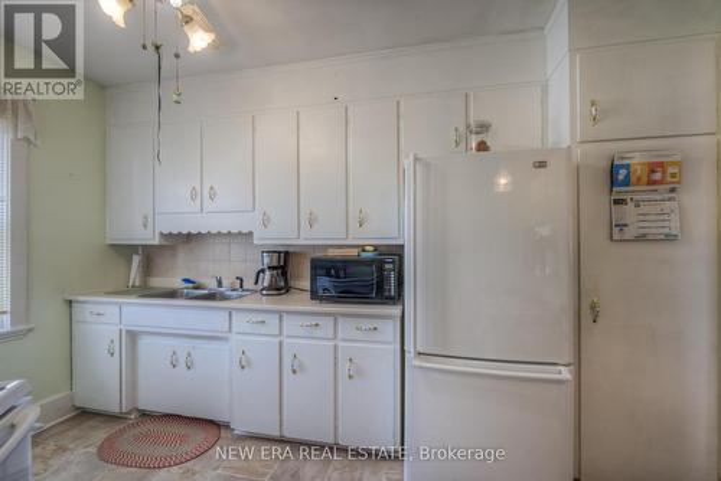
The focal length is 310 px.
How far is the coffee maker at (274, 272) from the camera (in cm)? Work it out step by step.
Endpoints: (272, 250), (272, 294)
Actual span ≈ 33.4 cm
Apparent span = 294 - 250 = 44 px
Depth = focal length · actual span / apparent span = 310 · 33.4 / 44 = 235.3 cm
